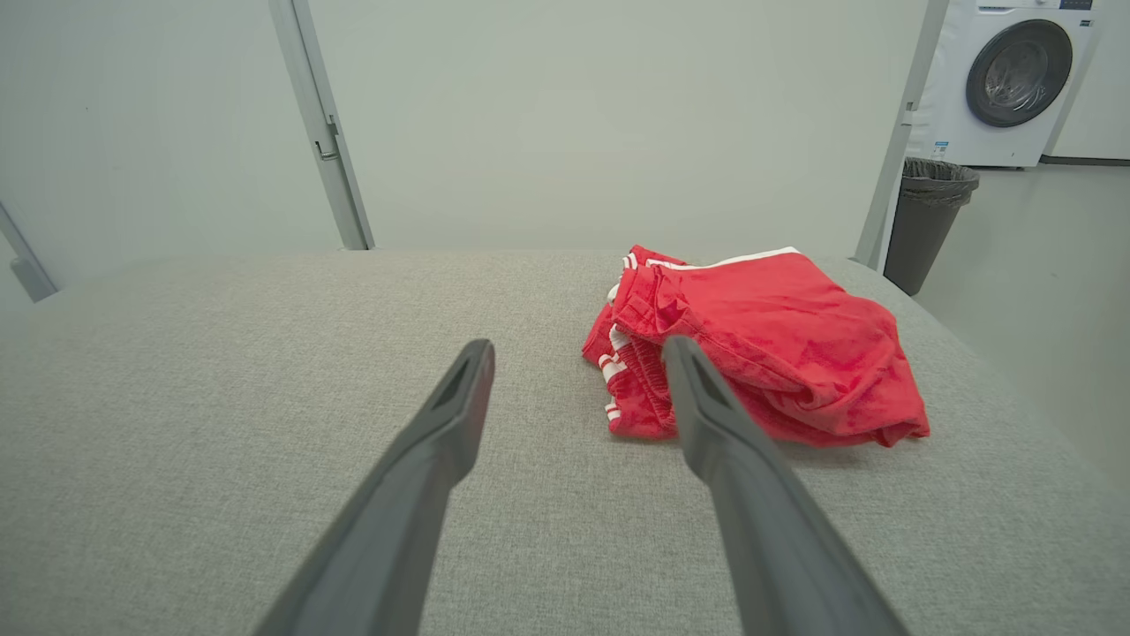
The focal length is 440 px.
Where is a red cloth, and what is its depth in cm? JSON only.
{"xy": [798, 341], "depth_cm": 23.5}
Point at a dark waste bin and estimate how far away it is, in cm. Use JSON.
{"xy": [939, 184], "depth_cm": 96.1}
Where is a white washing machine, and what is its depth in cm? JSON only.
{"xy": [1013, 41], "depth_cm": 182.7}
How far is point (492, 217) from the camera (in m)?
0.80
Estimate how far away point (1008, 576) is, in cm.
19.3
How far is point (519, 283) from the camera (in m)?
0.42
